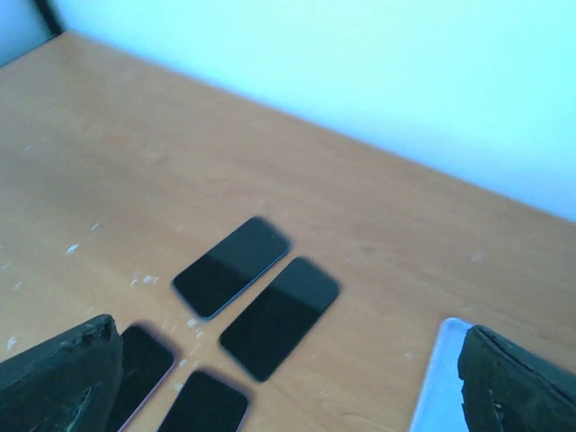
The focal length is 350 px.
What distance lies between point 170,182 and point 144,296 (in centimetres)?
17.9

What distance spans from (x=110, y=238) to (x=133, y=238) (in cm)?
3.1

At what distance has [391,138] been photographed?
0.569m

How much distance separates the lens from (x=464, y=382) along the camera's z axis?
0.300ft

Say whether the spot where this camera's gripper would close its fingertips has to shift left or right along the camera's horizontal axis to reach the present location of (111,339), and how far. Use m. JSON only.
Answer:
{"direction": "left", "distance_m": 0.046}

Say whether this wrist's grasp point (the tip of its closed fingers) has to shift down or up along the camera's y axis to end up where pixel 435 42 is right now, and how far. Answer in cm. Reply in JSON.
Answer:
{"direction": "up", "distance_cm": 24.3}

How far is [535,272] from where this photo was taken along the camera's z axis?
0.457 metres

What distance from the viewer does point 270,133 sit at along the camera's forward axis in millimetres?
592

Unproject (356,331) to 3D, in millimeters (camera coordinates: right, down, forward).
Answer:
(80, 135, 406)

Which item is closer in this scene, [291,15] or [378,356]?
[378,356]

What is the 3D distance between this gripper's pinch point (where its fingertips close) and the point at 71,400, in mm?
53

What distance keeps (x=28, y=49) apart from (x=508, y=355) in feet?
3.241

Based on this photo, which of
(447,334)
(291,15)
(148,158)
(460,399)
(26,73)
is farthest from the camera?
(26,73)

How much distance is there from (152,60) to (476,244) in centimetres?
67.3

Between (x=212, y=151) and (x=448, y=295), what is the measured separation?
0.399m

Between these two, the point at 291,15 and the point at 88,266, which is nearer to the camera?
the point at 88,266

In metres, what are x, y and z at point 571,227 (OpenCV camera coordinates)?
(0.409, 0.019, 0.501)

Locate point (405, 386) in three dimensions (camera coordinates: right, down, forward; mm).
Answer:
(126, 184, 373)

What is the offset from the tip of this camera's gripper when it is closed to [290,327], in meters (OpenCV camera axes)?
(0.001, 0.095, 0.303)

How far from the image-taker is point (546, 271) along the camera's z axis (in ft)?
1.503

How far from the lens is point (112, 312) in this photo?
0.408 meters

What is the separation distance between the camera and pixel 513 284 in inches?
17.53

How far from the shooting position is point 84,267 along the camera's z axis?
0.440 m

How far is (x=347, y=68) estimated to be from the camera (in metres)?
0.513

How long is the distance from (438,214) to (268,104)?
1.151 ft

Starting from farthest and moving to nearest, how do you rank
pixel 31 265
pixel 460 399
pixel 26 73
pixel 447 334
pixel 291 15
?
1. pixel 26 73
2. pixel 291 15
3. pixel 31 265
4. pixel 447 334
5. pixel 460 399

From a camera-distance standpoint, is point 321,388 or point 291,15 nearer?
point 321,388
